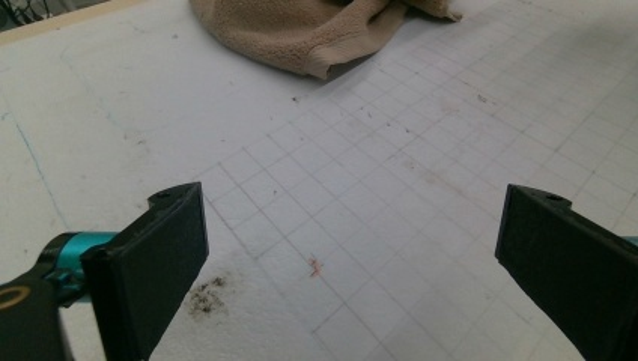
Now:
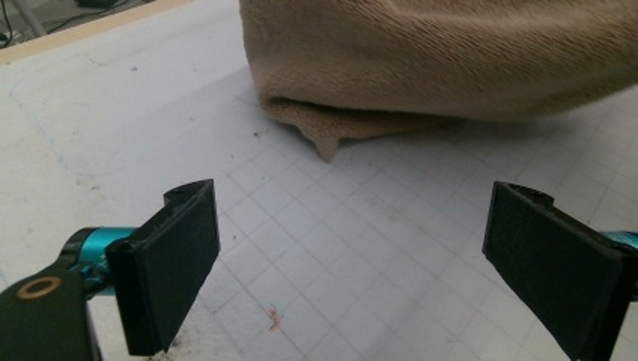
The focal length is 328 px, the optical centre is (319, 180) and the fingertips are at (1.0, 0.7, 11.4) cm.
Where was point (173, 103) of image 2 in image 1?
[213, 68]
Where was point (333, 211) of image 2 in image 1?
[371, 172]
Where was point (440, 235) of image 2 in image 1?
[478, 199]
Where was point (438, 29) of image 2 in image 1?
out of view
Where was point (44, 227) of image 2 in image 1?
[96, 175]
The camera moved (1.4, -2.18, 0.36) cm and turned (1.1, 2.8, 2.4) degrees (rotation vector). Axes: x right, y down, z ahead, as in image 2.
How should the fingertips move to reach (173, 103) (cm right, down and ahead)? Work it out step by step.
Match in image 1: (213, 68)
Lens distortion: small
Without the rotation = (213, 68) rotated by (-1.1, -2.8, -2.4) degrees = (191, 78)
Parallax in y = 78 - 103 = -25 px
Pixels from centre = 78 - 180 = -102 px
Depth = (focal length × move down - pixels from centre × move ahead) / parallax = (328 × (-2.18) - (-102) × 0.36) / (-25) = (-715.04 - (-36.72)) / (-25) = -678.32 / (-25) = 27.1 cm
Right of the camera = (x - centre x) × depth / focal length = (173 - 319) × 27.1 / 328 = -12.1 cm
Down from the camera = (y - centre y) × depth / focal length = (103 - 180) × 27.1 / 328 = -6.4 cm
From the fingertips = (right, down, depth) - fingertips = (-12.1, -6.4, 27.1) - (1.0, 0.7, 11.4) = (-13.1, -7.1, 15.7) cm
If I closed now, would that point be between the fingertips? no
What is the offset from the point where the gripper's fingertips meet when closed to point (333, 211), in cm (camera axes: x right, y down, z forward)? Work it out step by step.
Match in image 1: (371, 172)
Lens distortion: small
Without the rotation = (371, 172) rotated by (-1.1, -2.8, -2.4) degrees = (354, 177)
Parallax in y = 177 - 211 = -34 px
Pixels from centre = 177 - 180 = -3 px
Depth = (focal length × move down - pixels from centre × move ahead) / parallax = (328 × (-2.18) - (-3) × 0.36) / (-34) = (-715.04 - (-1.08)) / (-34) = -713.96 / (-34) = 21.0 cm
Right of the camera = (x - centre x) × depth / focal length = (333 - 319) × 21.0 / 328 = 0.9 cm
Down from the camera = (y - centre y) × depth / focal length = (211 - 180) × 21.0 / 328 = 2.0 cm
From the fingertips = (right, down, depth) - fingertips = (0.9, 2.0, 21.0) - (1.0, 0.7, 11.4) = (-0.1, 1.3, 9.6) cm
If I closed now, would that point be between the fingertips? no
